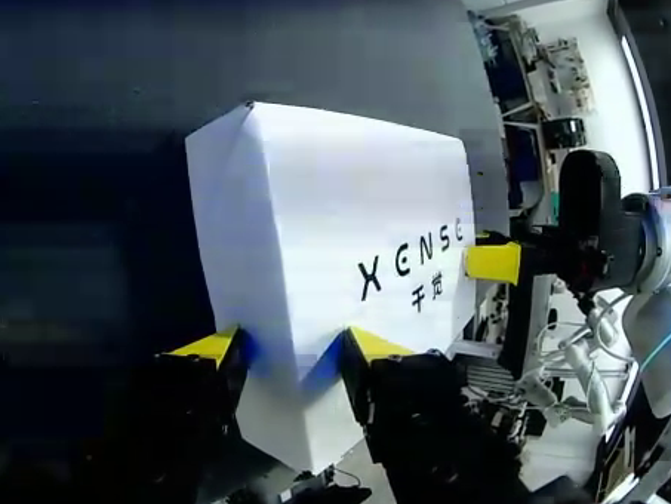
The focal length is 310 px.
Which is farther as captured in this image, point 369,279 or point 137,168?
point 369,279

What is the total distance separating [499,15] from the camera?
2995mm

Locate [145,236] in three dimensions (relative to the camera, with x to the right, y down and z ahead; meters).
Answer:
(-0.066, -0.004, 0.096)

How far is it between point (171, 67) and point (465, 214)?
0.687 ft

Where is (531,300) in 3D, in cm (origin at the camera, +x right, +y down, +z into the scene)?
(79.1, 21.3, 107.7)

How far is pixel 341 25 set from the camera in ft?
0.574

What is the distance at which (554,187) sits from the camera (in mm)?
3451

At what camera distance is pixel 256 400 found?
0.114 metres

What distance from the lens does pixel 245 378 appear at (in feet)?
0.363

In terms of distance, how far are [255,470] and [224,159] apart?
157 millimetres

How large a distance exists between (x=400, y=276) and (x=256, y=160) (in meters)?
0.088

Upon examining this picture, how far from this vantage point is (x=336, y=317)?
0.373 ft

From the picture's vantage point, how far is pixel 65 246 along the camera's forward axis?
2.90 inches

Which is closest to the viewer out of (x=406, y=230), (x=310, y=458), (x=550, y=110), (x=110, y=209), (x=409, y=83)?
(x=110, y=209)

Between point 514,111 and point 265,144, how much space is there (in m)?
4.472

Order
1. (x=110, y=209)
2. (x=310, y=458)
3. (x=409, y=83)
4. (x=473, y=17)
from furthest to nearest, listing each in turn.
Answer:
(x=473, y=17), (x=409, y=83), (x=310, y=458), (x=110, y=209)

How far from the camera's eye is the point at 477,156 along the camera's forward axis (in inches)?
15.64

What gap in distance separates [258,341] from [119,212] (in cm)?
6.7

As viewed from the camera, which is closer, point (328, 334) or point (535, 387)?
point (328, 334)

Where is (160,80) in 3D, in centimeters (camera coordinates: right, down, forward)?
(-6.7, -6.6, 9.4)

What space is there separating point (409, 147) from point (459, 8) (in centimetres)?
61.0

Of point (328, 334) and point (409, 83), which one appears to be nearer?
point (328, 334)

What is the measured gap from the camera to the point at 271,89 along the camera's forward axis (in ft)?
0.441
